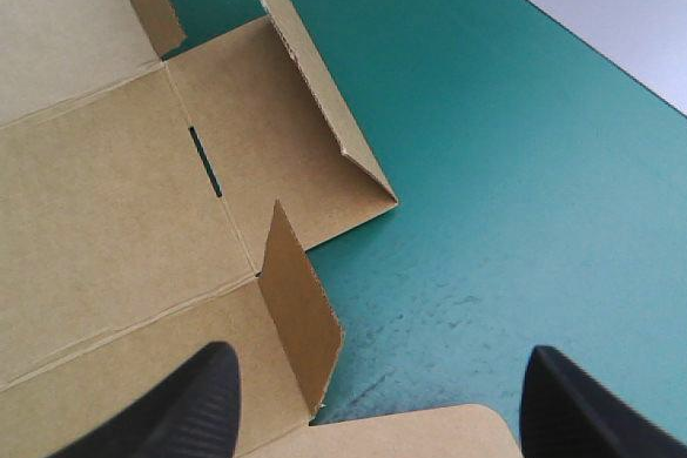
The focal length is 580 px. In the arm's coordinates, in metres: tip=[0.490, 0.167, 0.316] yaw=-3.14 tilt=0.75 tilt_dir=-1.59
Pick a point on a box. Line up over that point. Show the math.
Box: pixel (170, 188)
Where the gripper would land: (365, 437)
Offset right in the picture ≈ -0.137 m
Offset up in the picture ≈ 0.158 m
Picture right, in the arm's axes = (cos(yaw), sin(yaw)) = (cos(-3.14), sin(-3.14)) = (-1.000, -0.002)
Picture up, in the arm's axes = (-sin(yaw), cos(yaw)) = (0.002, -1.000)
Move = offset right × picture right + offset up × picture up = -0.137 × (-1.000, -0.002) + 0.158 × (0.002, -1.000) = (0.137, -0.158) m
Target = tip + move = (0.490, 0.167) + (0.137, -0.158) = (0.627, 0.009) m
Distance to move = √(0.137² + (-0.158)²) = 0.209 m
Already lined up (within 0.02 m)? 0.209 ≥ 0.02, so no
